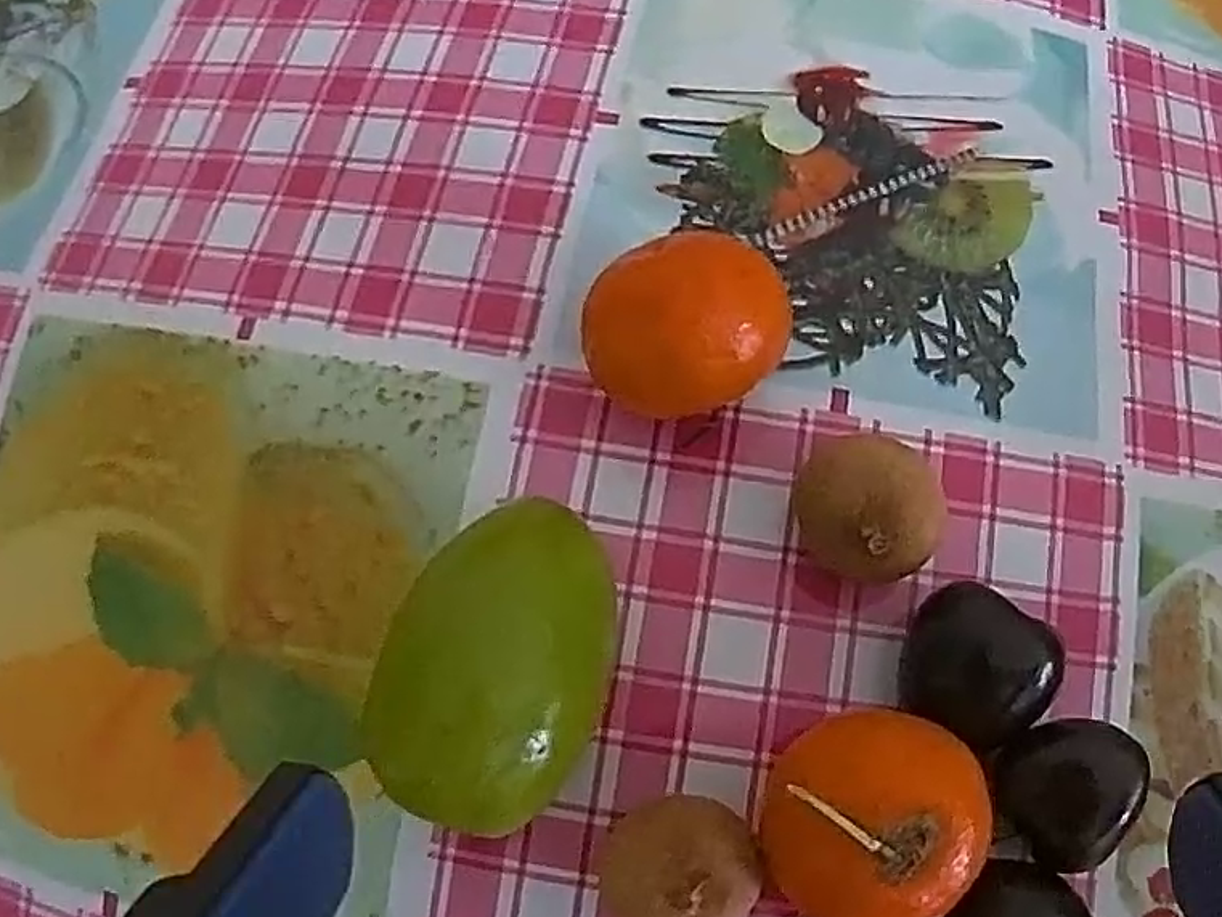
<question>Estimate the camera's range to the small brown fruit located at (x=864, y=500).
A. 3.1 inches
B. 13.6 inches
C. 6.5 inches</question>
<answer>C</answer>
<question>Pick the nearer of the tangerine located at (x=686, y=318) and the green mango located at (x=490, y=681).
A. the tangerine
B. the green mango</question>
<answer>B</answer>
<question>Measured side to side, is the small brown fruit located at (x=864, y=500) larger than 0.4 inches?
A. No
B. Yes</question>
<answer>B</answer>
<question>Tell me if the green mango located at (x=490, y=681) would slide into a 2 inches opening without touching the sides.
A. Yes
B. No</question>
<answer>A</answer>
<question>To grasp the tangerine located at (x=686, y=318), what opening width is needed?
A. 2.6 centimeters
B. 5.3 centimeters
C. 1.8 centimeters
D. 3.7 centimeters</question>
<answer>D</answer>
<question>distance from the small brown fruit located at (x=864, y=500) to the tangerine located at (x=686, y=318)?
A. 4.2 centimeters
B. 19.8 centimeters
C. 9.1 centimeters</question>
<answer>A</answer>
